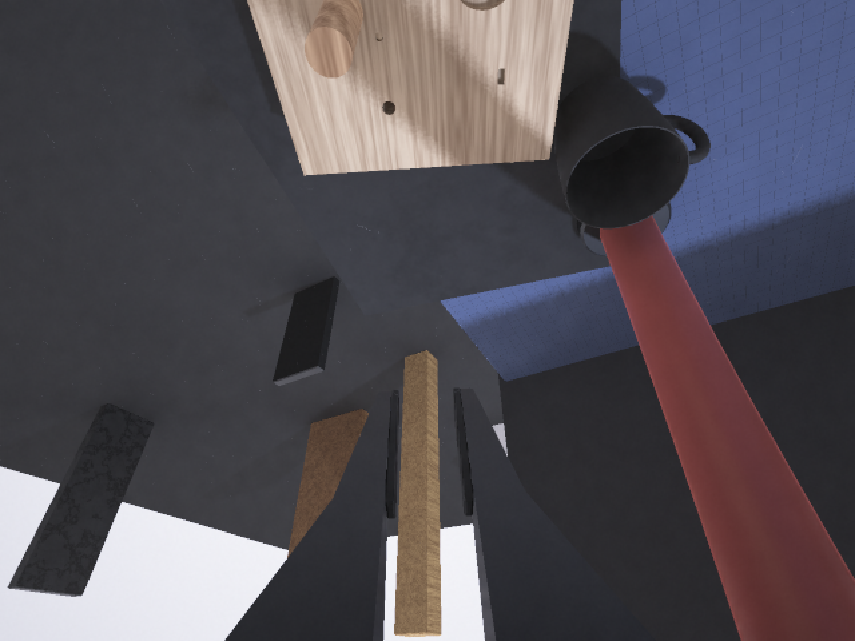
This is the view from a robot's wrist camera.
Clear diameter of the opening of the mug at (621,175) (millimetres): 86
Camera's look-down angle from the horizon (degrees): 39
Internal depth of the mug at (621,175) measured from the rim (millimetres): 90
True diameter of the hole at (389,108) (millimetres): 9
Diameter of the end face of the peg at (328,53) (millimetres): 25
